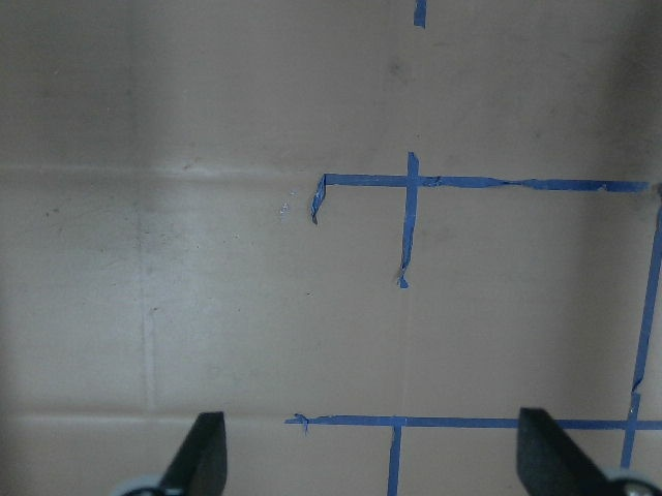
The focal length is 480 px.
Query: How far away does point column 176, row 340 sit from the point where this was shot?
Result: about 0.471 metres
Query: Compute the depth of point column 532, row 174 in camera coordinates.
Result: about 0.446 metres
Query: Need depth of point column 143, row 363 from the camera.
Result: about 0.474 metres
